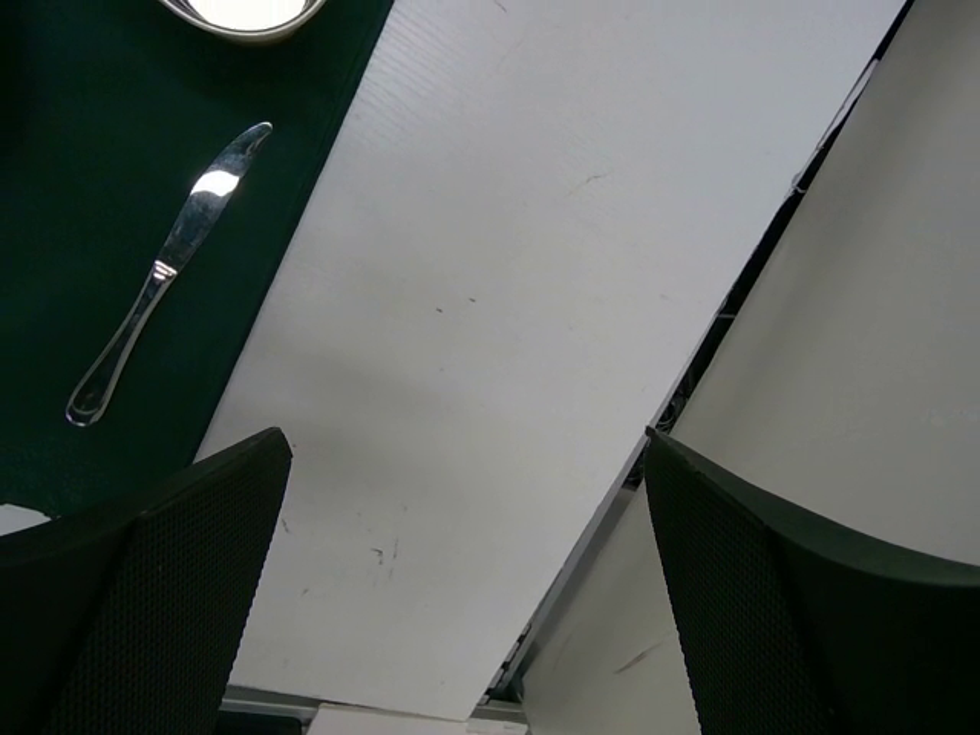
- distance, fingertips to the dark green cloth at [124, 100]: 25.7 centimetres.
- claw tip to the knife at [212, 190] distance: 23.6 centimetres.
